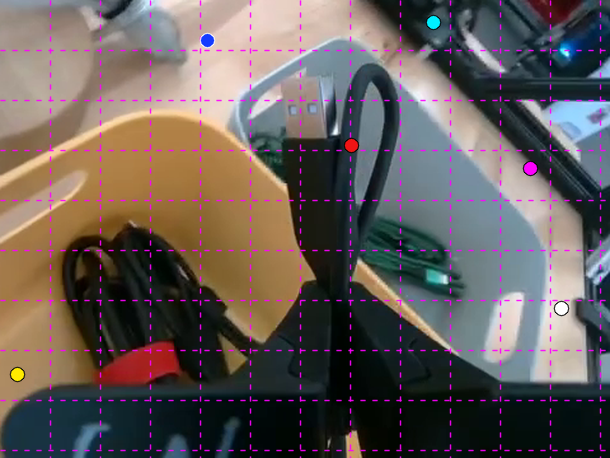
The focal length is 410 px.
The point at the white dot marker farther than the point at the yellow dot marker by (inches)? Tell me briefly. About 10.4 inches.
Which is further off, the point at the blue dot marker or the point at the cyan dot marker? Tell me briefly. The point at the cyan dot marker, it's more distant.
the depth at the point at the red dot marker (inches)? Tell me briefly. It's about 3.6 inches away.
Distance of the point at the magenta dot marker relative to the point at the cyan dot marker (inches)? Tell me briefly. My estimate is 8.8 inches.
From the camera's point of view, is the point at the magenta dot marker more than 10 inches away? yep
